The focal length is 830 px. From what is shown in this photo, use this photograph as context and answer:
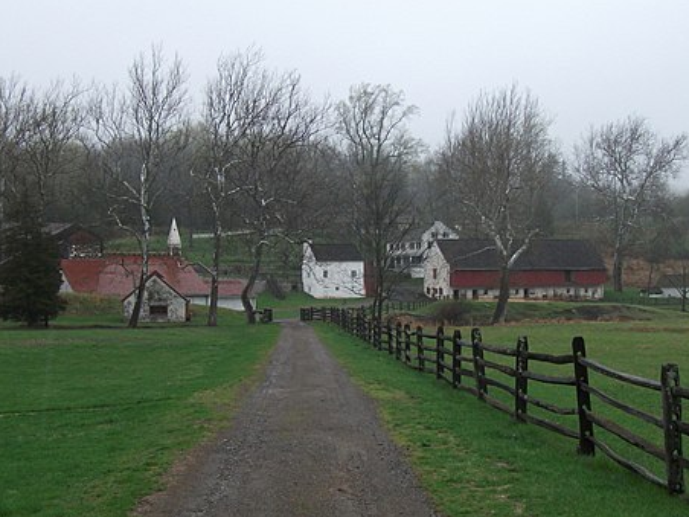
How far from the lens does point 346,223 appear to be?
254 ft

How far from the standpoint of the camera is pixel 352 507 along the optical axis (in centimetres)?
817

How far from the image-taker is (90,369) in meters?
25.0

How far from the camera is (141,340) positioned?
37847 mm

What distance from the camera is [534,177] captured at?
64.2 metres

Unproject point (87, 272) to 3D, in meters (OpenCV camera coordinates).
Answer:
(-20.37, 1.10, 66.58)

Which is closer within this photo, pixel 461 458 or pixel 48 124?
pixel 461 458

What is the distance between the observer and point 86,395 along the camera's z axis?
18900mm

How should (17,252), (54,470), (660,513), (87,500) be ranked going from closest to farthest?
(660,513) < (87,500) < (54,470) < (17,252)

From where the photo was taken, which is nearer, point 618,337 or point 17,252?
point 618,337

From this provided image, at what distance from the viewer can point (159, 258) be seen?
214 ft

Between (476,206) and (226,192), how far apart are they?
1812cm

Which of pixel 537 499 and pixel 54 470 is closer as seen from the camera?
pixel 537 499

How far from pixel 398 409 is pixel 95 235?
70408 millimetres

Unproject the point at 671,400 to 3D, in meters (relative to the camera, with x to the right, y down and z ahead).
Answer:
(3.23, 1.40, 8.13)

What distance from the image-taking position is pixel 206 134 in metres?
56.0

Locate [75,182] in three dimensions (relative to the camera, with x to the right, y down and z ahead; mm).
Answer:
(-25032, -7079, 78258)

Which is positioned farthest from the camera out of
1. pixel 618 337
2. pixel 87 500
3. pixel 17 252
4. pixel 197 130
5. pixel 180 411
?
pixel 197 130

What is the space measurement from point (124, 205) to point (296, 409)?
4348 cm

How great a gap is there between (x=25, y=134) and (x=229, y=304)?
70.5 feet

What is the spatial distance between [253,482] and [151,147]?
1797 inches

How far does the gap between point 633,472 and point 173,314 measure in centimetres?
5289

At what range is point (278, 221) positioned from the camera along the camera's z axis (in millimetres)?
55876
